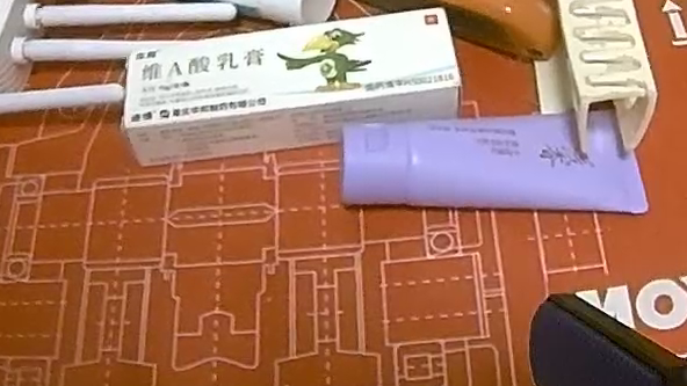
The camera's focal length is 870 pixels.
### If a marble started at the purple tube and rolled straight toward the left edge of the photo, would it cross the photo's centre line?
yes

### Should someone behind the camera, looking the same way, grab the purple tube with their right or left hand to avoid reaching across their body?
right

